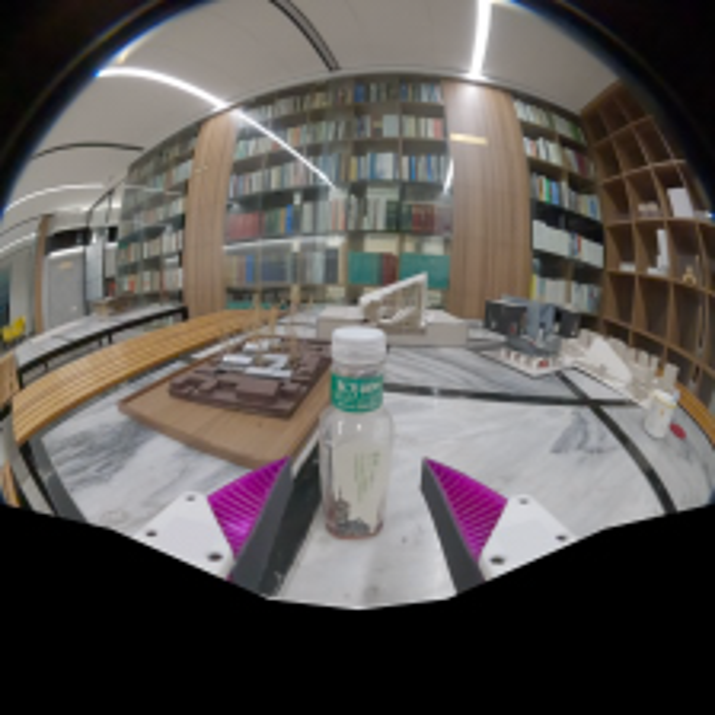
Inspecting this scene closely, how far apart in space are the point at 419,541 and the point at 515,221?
256.9cm

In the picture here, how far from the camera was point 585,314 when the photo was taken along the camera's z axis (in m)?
2.081

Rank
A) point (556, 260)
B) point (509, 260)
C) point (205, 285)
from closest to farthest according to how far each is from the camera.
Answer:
1. point (509, 260)
2. point (556, 260)
3. point (205, 285)

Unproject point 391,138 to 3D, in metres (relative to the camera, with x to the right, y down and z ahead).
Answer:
(0.300, -1.974, 1.936)

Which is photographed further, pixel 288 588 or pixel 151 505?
pixel 151 505

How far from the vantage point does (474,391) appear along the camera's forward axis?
607 mm

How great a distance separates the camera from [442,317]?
1.075 metres

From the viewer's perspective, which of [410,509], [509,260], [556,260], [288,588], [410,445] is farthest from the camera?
[556,260]

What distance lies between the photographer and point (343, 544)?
9.24 inches

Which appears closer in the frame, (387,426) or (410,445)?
(387,426)

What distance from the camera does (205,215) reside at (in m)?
2.513

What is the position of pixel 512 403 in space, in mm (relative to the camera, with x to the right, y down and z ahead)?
(338, 103, 539)

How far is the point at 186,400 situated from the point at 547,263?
3.172 metres

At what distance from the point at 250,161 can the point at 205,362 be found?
271.3 centimetres

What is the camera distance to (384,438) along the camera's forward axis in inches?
8.32

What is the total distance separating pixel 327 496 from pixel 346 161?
2679 mm

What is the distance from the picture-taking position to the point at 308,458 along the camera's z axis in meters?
0.373

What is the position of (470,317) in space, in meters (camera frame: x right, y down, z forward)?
(0.989, -0.343, 2.296)

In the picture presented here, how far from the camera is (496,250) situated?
207.9 cm

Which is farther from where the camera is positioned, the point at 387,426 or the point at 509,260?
the point at 509,260

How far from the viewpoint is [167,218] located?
2636 millimetres

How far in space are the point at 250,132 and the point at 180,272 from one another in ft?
6.195

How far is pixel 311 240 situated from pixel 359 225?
46.6 centimetres
